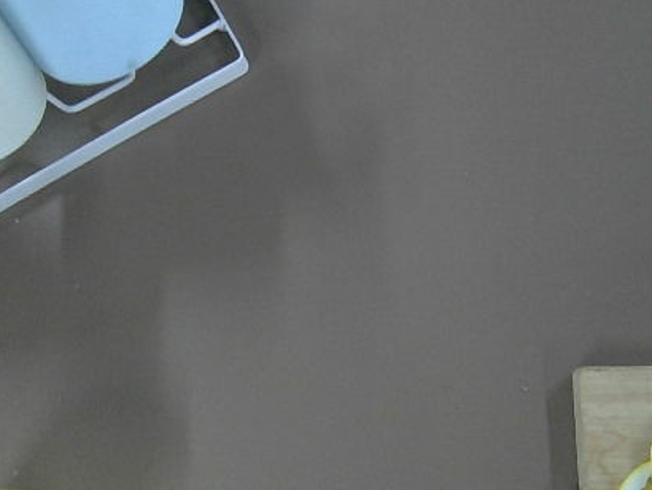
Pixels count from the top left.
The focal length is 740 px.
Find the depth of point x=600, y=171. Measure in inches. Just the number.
15.1

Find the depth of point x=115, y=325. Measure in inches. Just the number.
15.6

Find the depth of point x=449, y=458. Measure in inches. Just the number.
14.2

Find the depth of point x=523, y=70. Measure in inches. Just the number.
15.8

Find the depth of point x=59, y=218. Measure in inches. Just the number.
16.3

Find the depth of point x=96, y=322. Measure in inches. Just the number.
15.6

